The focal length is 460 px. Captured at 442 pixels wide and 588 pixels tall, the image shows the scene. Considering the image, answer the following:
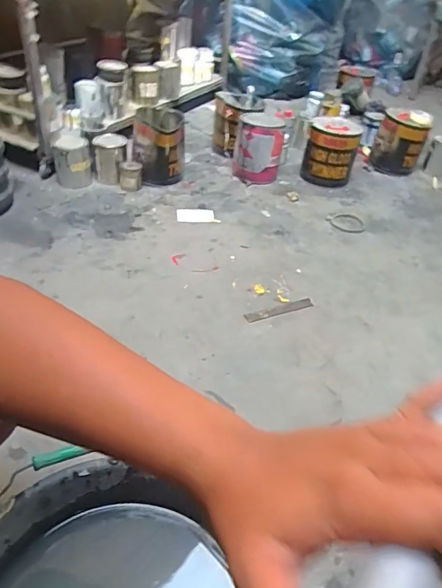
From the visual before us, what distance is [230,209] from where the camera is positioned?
1483mm

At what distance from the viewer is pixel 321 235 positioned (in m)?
1.392

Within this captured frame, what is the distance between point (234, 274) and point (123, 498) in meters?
0.723

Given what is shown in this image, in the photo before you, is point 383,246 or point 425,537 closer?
point 425,537

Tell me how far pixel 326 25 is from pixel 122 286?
5.911ft

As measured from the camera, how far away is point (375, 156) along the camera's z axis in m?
1.777

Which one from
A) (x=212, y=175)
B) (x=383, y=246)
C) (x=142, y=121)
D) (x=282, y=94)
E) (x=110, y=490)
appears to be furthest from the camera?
(x=282, y=94)

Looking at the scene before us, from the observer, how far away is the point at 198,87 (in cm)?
227.1

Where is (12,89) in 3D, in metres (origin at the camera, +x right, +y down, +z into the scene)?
(-0.672, -0.659, 1.497)

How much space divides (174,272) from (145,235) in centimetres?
19.5

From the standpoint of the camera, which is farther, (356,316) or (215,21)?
(215,21)

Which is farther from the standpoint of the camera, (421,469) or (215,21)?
(215,21)

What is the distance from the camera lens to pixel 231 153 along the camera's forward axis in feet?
5.624

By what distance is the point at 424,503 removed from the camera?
0.204 meters

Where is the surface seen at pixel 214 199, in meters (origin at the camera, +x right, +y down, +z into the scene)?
(-0.020, -0.312, 1.527)

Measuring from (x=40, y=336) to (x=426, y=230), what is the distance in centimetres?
141.7

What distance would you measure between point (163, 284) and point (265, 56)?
1643mm

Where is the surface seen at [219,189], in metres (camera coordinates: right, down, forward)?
(-0.004, -0.355, 1.571)

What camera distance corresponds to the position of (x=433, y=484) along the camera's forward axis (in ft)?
0.686

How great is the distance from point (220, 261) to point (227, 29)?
151.9 cm

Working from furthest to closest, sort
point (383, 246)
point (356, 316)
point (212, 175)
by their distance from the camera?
point (212, 175) > point (383, 246) > point (356, 316)

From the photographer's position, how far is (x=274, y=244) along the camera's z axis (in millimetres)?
1325

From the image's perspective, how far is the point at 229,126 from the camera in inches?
67.69
